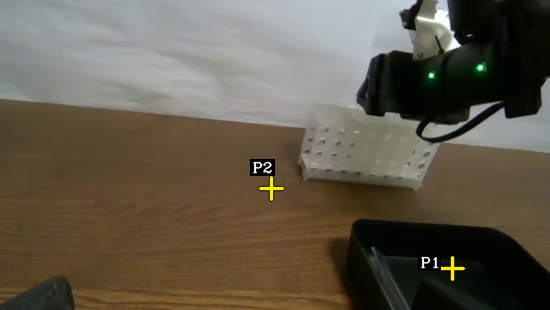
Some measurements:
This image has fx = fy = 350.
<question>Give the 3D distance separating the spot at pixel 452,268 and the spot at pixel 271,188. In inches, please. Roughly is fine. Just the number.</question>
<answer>9</answer>
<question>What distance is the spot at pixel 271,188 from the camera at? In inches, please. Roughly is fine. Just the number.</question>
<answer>18</answer>
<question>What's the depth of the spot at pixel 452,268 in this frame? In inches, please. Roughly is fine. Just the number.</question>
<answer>15</answer>
